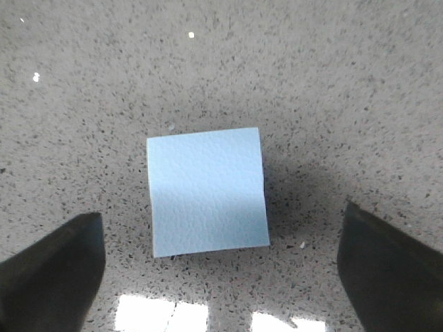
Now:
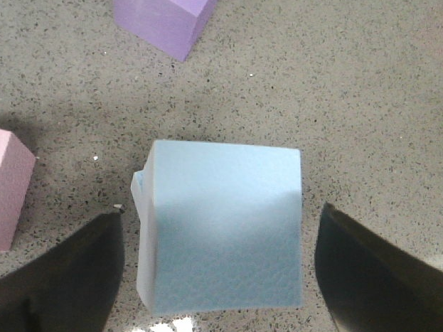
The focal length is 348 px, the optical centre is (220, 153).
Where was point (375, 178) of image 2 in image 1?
out of view
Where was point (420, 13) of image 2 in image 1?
out of view
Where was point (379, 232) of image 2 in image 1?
out of view
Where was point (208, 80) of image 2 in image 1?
out of view
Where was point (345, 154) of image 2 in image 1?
out of view
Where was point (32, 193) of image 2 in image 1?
out of view
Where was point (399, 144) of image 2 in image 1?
out of view
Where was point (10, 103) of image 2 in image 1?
out of view
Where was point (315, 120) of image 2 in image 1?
out of view
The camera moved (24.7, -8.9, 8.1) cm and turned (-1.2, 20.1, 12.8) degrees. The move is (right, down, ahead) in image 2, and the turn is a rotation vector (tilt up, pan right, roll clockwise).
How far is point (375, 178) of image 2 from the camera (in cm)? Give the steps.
Same point in image 1: out of view, so can't triangulate
Depth by eye ≈ 29.7 cm
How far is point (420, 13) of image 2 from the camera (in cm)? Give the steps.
Same point in image 1: out of view, so can't triangulate
Depth by eye ≈ 35.9 cm
